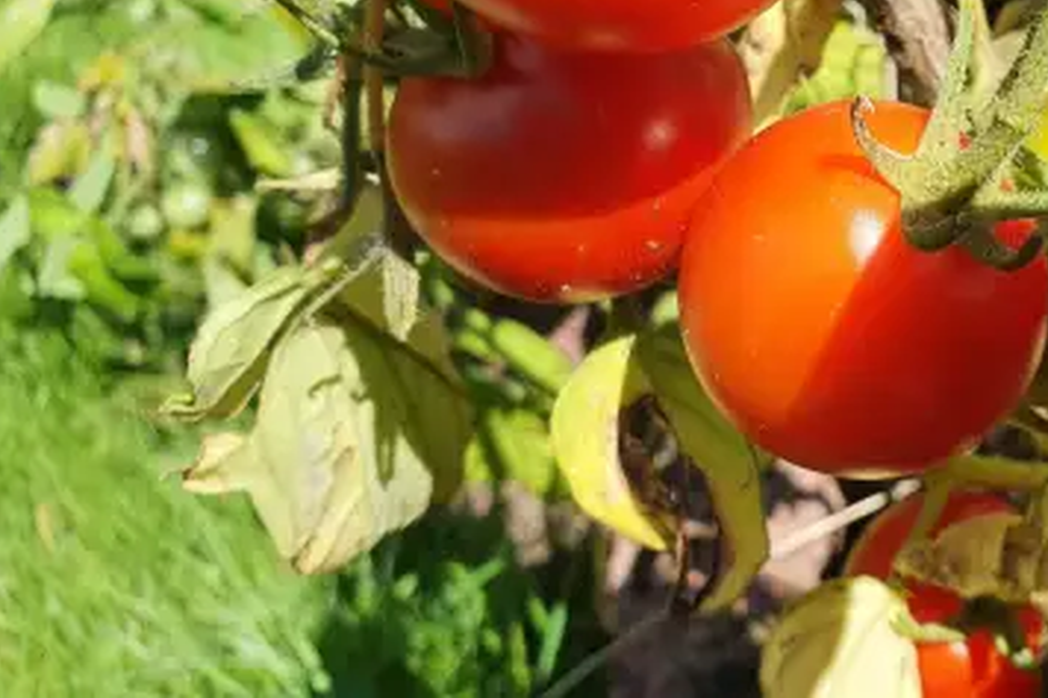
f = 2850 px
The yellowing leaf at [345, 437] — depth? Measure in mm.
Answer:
394
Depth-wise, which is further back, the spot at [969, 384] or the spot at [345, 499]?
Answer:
spot at [345, 499]
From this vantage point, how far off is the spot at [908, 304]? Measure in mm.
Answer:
313
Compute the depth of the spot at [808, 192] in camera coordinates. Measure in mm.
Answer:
317
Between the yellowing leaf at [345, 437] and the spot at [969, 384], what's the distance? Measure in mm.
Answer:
115
